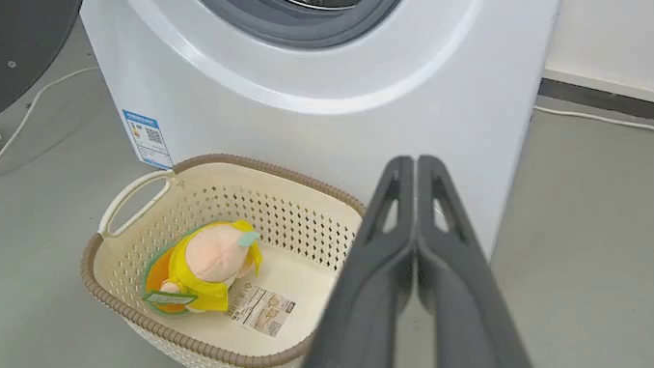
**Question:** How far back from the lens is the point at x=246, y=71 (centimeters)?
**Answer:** 62.5 centimeters from the camera.

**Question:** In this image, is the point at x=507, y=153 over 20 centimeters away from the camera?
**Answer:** Yes.

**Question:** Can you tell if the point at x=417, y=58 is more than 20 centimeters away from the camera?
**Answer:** Yes.

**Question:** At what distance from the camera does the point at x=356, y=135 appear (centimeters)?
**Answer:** It's roughly 58.4 centimeters from the lens.

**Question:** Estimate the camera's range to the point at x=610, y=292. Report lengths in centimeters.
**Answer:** Around 65.2 centimeters.

